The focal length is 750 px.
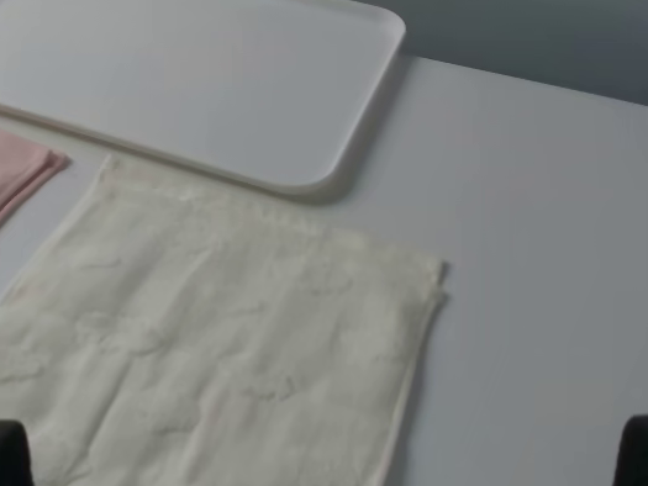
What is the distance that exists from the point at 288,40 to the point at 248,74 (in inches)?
2.45

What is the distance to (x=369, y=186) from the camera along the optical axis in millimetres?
542

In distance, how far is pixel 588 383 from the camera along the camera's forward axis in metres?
0.446

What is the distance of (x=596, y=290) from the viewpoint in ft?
1.623

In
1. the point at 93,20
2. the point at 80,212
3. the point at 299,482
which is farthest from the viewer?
the point at 93,20

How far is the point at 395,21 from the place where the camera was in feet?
2.237

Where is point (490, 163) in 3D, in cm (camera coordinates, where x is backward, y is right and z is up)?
(-57.0, 12.5, 6.0)

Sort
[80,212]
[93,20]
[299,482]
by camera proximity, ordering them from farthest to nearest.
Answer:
[93,20], [80,212], [299,482]

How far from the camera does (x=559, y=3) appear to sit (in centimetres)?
71.9

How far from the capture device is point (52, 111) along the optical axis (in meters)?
0.571

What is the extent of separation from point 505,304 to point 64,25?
0.440 m

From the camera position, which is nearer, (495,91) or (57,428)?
(57,428)

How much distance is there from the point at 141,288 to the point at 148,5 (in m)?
0.329

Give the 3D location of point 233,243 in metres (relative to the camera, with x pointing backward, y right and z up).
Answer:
(-0.492, -0.059, 0.000)

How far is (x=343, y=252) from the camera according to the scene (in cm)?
49.6

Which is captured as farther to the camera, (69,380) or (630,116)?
(630,116)

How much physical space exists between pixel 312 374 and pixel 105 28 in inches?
15.16

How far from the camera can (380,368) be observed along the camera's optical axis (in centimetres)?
43.8

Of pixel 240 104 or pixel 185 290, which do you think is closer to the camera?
pixel 185 290

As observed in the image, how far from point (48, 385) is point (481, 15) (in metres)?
0.549

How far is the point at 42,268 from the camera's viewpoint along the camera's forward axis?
0.465m

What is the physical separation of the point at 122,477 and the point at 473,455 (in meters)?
0.184

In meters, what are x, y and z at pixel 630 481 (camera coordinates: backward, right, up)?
(-0.108, 0.043, -0.034)
